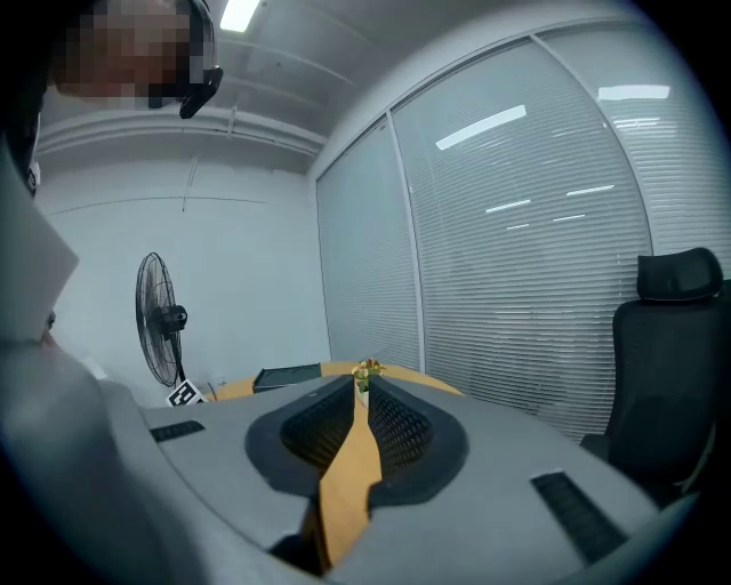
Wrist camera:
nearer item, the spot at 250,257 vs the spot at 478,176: spot at 478,176
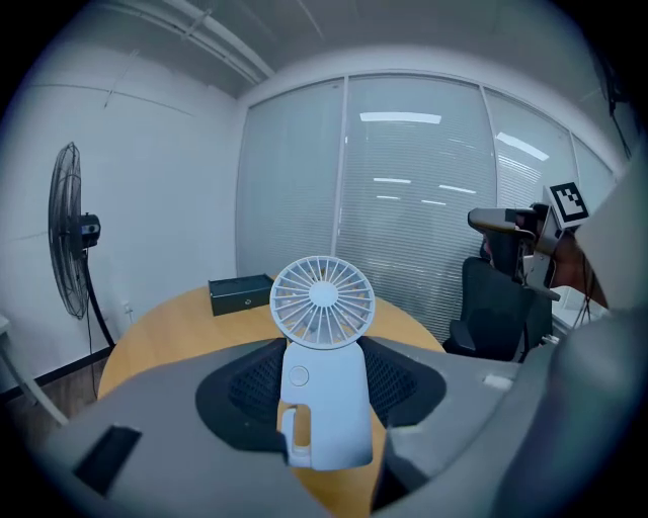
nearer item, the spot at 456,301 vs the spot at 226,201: spot at 456,301
